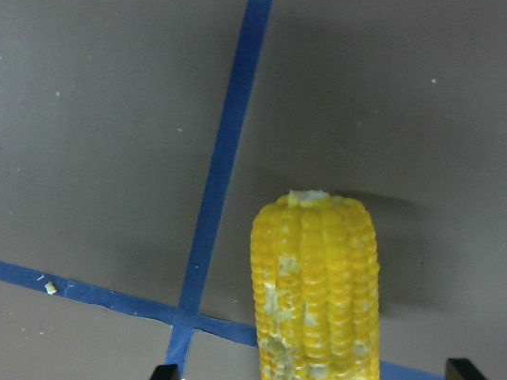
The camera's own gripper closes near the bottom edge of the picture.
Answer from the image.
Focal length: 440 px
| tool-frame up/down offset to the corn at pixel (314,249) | 5 cm up |
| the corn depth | 15 cm |
